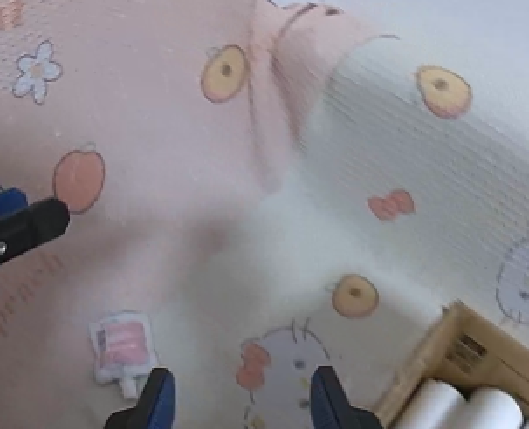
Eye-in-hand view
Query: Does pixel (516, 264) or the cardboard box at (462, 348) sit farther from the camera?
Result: pixel (516, 264)
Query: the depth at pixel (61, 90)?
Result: 0.343 meters
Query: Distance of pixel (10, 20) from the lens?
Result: 0.291 meters
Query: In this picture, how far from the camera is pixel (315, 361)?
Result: 0.391 meters
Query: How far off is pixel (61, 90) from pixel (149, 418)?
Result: 0.359 meters
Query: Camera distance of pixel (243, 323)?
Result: 0.422 meters
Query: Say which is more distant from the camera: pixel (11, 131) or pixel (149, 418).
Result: pixel (11, 131)
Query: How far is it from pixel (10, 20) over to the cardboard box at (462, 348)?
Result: 0.471 meters
